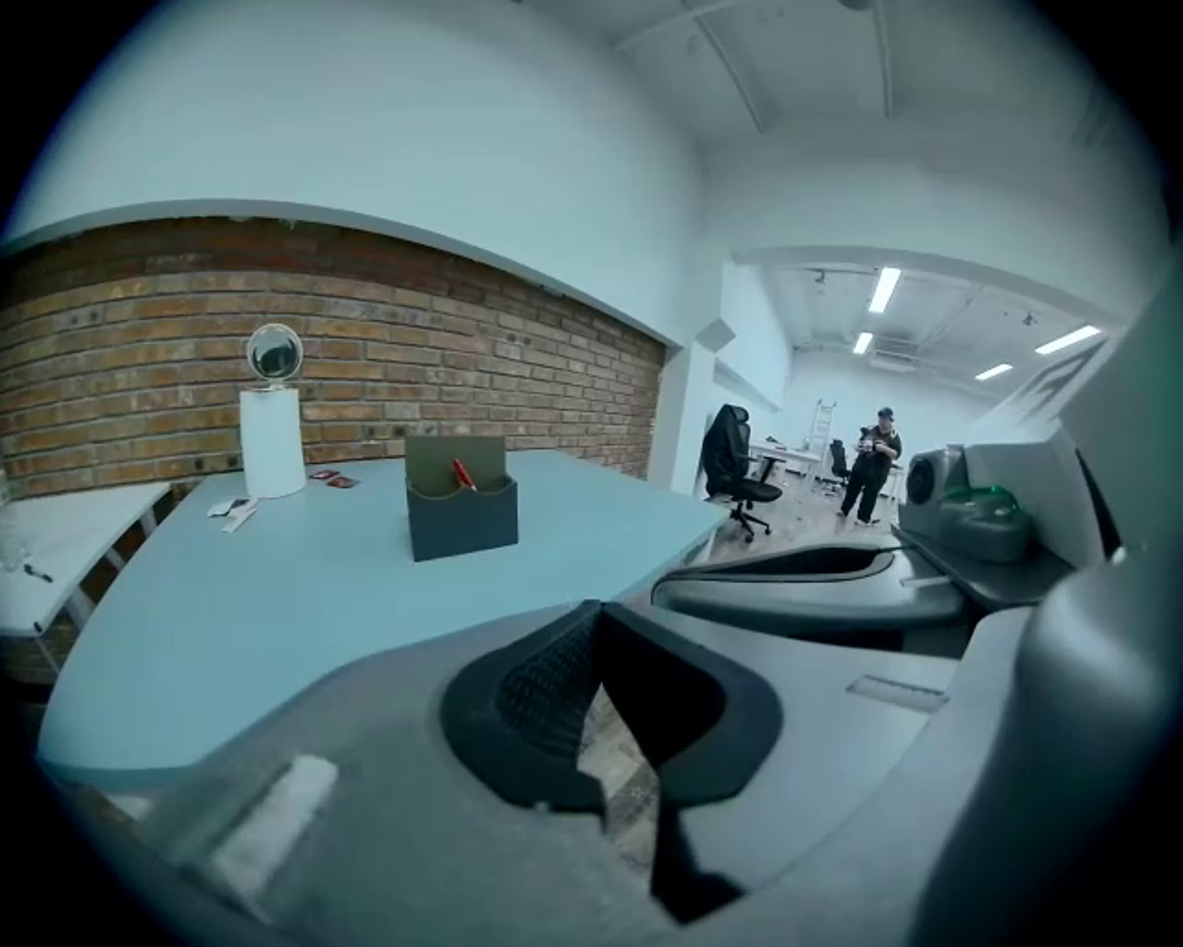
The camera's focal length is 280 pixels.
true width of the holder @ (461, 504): 15 cm
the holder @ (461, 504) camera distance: 35 cm
